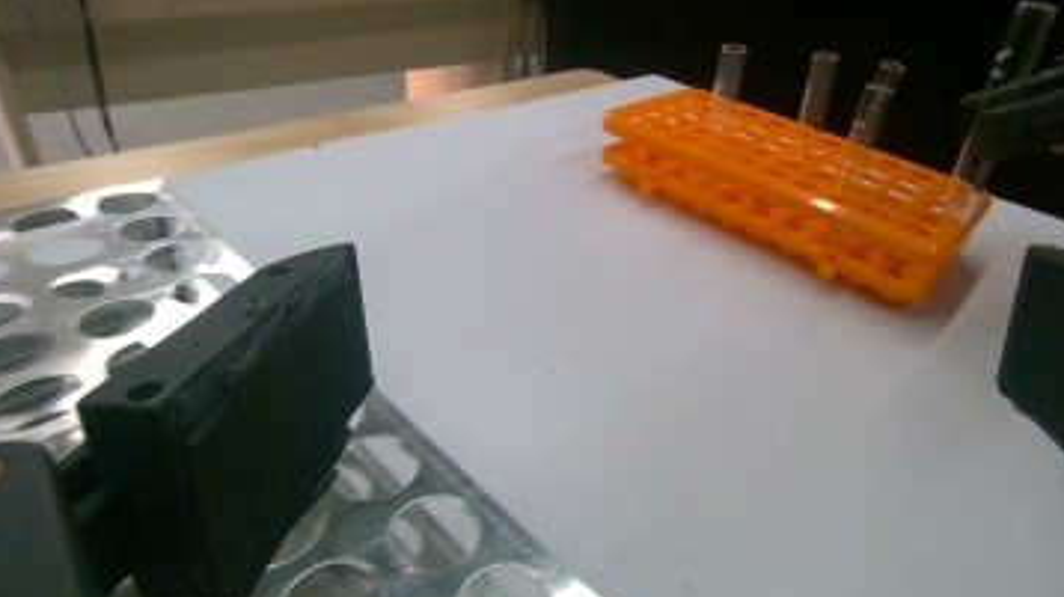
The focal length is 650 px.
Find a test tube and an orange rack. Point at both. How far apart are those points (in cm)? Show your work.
Test tube: pixel (821, 66), depth ≈ 39.6 cm
Orange rack: pixel (839, 203), depth ≈ 38.0 cm
Offset across the image ≈ 8.6 cm
Depth offset = 39.6 − 38.0 = 1.6 cm
Total distance = √(offset across the image² + depth offset²) = √(8.6² + 1.6²) = 8.7 cm
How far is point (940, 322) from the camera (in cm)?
37.0
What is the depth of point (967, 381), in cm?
32.6
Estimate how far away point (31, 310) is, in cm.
18.2
